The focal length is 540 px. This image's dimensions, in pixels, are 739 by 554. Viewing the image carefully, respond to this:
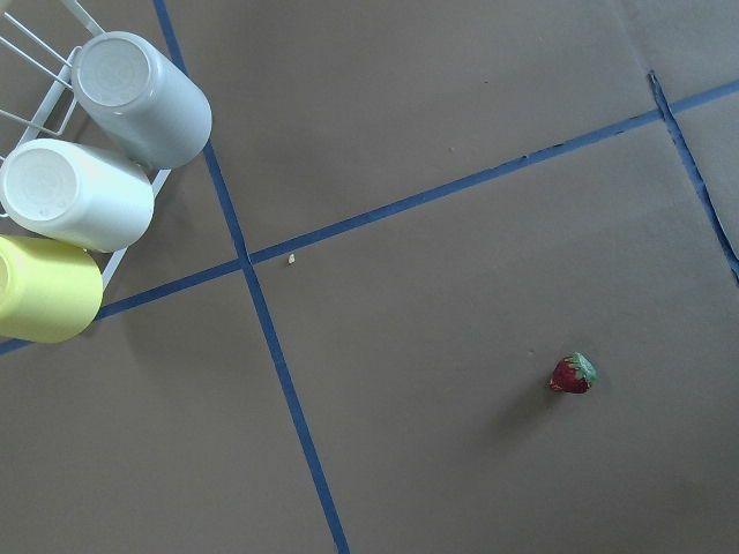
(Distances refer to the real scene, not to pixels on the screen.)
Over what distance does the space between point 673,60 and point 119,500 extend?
2.033 ft

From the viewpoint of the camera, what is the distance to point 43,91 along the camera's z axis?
0.482 m

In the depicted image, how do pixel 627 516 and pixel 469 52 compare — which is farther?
pixel 469 52

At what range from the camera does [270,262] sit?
0.468m

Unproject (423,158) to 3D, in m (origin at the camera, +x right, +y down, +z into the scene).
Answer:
(0.047, -0.108, 0.477)

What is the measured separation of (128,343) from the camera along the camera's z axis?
0.461 meters

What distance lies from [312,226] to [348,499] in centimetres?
23.2

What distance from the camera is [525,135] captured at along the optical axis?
1.571 ft

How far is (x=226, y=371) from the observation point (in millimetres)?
458

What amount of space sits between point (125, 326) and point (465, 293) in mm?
295

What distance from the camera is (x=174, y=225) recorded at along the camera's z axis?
473mm

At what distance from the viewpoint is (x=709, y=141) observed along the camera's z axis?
18.77 inches

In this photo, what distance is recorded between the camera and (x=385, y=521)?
443 millimetres

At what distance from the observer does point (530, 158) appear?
1.563ft

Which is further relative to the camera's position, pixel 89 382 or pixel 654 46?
pixel 654 46

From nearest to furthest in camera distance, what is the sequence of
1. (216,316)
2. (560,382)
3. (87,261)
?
(87,261)
(560,382)
(216,316)

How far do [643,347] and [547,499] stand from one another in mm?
151

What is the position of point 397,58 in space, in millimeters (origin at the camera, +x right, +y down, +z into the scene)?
(25, -202, 488)

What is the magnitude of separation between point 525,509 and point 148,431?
32.2 centimetres

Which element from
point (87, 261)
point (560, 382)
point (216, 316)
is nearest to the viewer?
point (87, 261)

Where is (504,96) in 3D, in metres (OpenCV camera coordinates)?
(0.120, -0.165, 0.483)

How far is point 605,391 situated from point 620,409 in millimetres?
19
